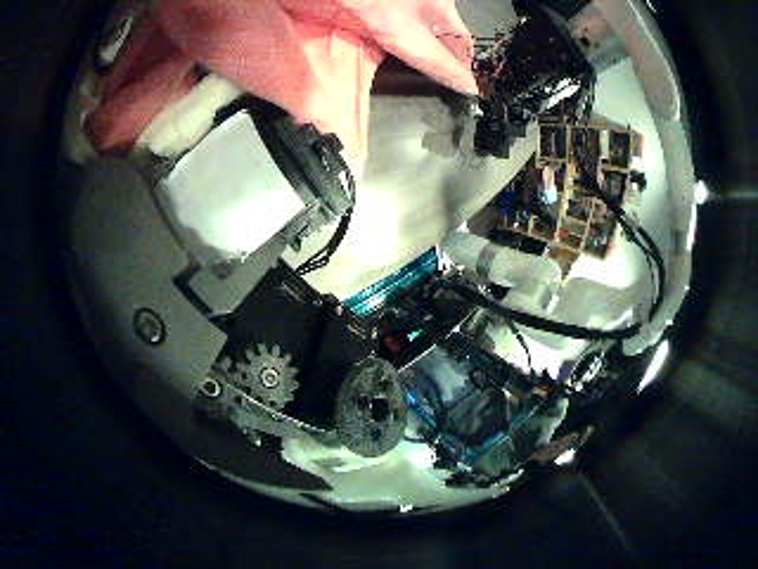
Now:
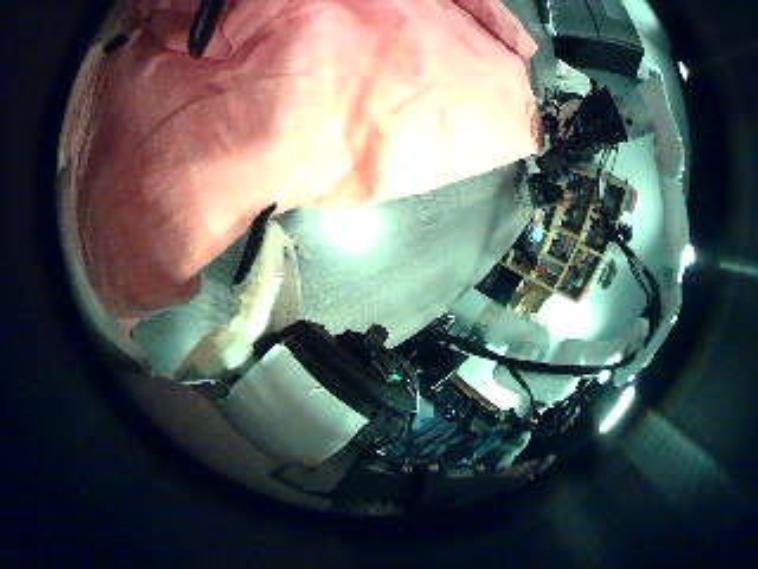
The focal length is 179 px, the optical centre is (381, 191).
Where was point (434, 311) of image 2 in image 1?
[416, 235]
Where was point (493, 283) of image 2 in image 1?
hidden
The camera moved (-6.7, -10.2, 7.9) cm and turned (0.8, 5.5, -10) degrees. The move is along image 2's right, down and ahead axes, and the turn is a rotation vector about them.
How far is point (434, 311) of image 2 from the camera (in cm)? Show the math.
In image 1: (416, 235)
Lens distortion: too large to triangulate
Estimated depth ≈ 24.9 cm
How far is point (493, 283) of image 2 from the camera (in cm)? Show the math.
In image 1: hidden, so can't triangulate
Estimated depth ≈ 195.3 cm
